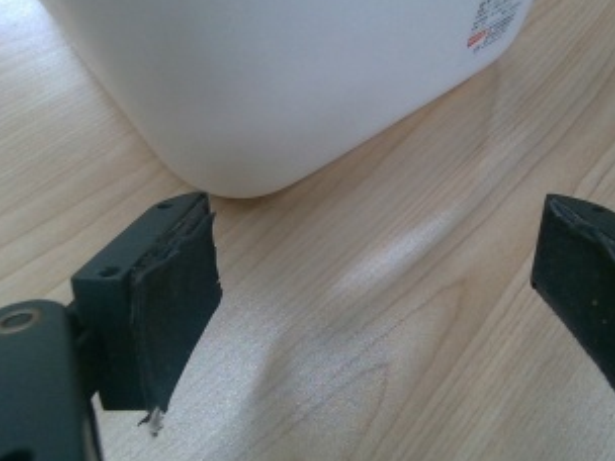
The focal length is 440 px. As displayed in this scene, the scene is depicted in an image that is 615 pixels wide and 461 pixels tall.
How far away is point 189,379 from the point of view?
14.0 cm

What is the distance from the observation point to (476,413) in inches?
5.05

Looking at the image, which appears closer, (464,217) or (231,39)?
(231,39)

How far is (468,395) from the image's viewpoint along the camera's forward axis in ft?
0.429

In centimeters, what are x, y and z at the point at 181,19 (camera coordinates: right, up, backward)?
(-2.6, 4.5, -9.4)

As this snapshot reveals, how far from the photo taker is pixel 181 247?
3.42 inches

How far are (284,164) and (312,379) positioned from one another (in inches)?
2.71

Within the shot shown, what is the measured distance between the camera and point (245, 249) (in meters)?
0.160

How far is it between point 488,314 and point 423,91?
86mm

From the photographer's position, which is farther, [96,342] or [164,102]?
[164,102]

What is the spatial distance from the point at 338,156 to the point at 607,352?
111 millimetres

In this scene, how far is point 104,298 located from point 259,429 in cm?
7.9

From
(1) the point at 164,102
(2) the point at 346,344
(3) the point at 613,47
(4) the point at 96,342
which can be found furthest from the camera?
(3) the point at 613,47

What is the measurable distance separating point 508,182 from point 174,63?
0.128 metres

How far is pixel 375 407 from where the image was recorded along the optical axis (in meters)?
0.131

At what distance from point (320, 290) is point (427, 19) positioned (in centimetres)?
9.3

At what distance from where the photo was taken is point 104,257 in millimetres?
77

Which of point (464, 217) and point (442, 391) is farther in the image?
point (464, 217)

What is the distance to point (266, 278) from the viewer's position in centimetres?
15.4

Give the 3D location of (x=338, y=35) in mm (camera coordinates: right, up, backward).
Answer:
(8, 51, -114)

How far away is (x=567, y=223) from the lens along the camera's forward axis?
86 mm

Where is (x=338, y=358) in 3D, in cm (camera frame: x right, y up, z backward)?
(1.0, -4.1, -13.9)

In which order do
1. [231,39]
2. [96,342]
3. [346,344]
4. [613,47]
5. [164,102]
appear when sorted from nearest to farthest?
[96,342] < [231,39] < [164,102] < [346,344] < [613,47]
